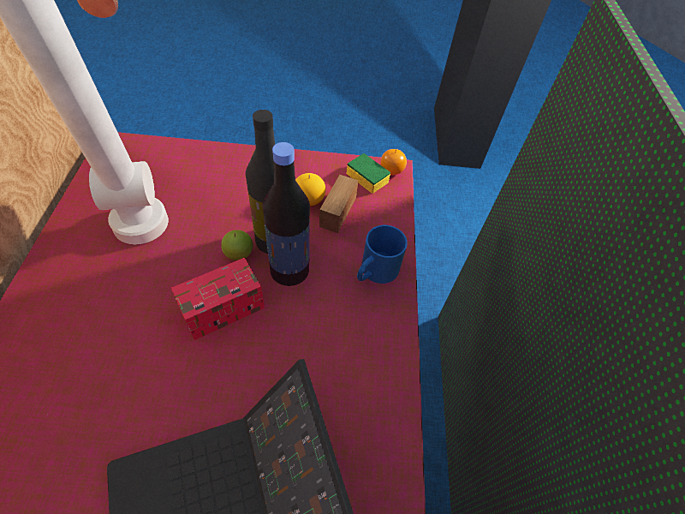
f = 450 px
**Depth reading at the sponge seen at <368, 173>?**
About 100.1 cm from the camera.

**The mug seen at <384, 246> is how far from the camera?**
89.4 cm or so.

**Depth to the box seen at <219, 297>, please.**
Estimated at 74.3 cm.

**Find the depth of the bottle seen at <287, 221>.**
Depth: 70.3 cm.

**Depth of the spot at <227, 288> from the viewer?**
Depth: 75.5 cm.

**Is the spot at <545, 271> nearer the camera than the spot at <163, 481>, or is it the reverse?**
It looks like the spot at <163, 481> is nearer.

